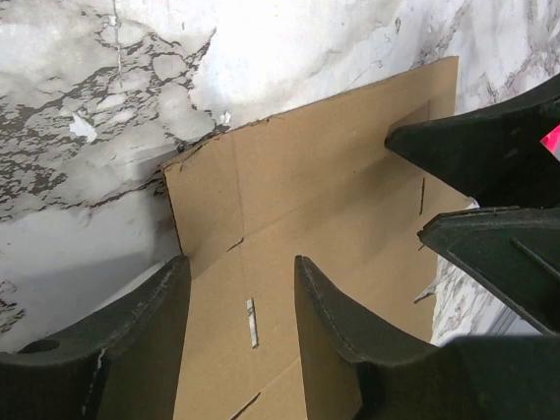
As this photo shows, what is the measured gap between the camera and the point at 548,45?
483 millimetres

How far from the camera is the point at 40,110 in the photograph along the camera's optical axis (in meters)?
0.113

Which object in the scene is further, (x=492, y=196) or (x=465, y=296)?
(x=465, y=296)

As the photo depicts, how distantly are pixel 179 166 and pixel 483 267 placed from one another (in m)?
0.140

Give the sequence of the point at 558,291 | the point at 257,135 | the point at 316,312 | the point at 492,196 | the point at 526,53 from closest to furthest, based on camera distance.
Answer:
the point at 316,312, the point at 257,135, the point at 558,291, the point at 492,196, the point at 526,53

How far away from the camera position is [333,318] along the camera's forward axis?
3.56 inches

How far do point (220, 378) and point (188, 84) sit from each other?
13.1 centimetres

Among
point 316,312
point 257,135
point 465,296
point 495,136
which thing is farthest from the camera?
point 465,296

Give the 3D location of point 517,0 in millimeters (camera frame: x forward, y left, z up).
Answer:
(371, -203, 179)

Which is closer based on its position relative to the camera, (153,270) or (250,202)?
(153,270)

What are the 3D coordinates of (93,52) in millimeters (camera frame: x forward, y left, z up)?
(119, 54, 45)

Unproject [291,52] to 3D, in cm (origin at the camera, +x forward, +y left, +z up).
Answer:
(18.0, -0.5, 6.6)

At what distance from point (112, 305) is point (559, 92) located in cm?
25.2

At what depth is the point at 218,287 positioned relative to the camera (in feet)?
0.586

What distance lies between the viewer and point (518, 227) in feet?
0.588

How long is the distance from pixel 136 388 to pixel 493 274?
0.169 m

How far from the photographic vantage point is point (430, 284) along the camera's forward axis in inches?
15.16

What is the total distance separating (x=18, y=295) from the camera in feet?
0.393

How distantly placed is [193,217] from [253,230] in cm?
3.5

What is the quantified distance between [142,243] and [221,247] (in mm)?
36

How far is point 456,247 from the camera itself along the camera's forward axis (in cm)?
18.8

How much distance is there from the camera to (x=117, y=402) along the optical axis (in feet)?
0.228

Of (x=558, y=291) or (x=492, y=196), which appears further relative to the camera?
(x=492, y=196)
